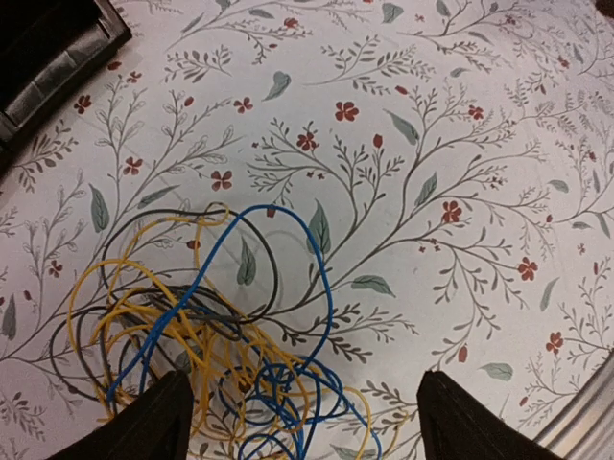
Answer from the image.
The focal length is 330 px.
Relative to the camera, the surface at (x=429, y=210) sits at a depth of 19.7 centimetres.
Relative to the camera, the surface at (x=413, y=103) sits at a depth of 21.4 centimetres.
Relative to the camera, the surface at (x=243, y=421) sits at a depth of 16.2 centimetres.
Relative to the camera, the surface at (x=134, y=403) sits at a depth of 7.0 centimetres.
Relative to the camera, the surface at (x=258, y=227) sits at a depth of 18.7 centimetres.
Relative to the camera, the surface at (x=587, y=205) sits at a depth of 21.0 centimetres.
